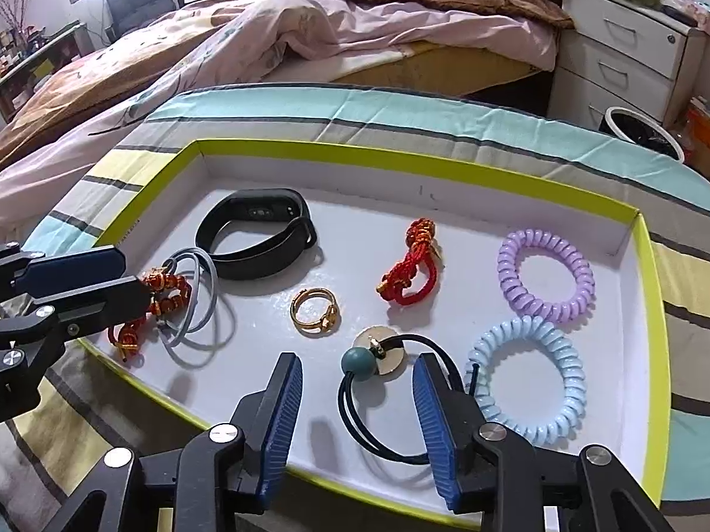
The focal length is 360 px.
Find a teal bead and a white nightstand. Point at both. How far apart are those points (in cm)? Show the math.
Teal bead: pixel (358, 361), depth ~ 13.2 cm
White nightstand: pixel (627, 55), depth ~ 63.2 cm
Offset across the image ~ 96.4 cm
Depth offset = 63.2 - 13.2 = 50.0 cm
Total distance = sqrt(offset across the image**2 + depth offset**2) = sqrt(96.4**2 + 50.0**2) = 108.6 cm
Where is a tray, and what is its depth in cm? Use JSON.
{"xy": [365, 196], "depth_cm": 20.5}
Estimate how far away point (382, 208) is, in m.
0.20
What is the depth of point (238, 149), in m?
0.22
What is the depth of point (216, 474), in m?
0.06
